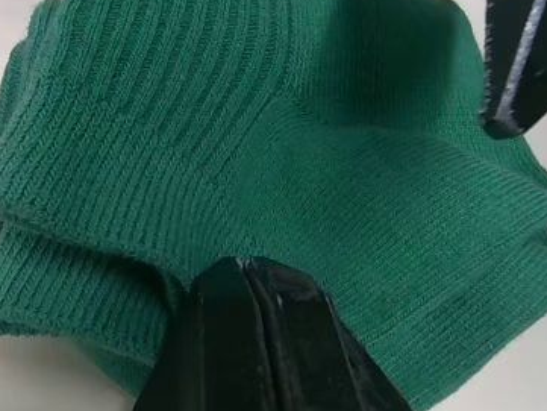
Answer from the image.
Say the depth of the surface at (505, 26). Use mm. 74 millimetres
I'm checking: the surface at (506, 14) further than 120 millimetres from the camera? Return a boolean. false
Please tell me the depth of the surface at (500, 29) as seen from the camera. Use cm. 7.5 centimetres
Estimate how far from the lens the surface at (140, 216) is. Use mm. 85 millimetres
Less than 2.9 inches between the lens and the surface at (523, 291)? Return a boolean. false
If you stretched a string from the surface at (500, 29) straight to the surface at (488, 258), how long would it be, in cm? 3.8 centimetres
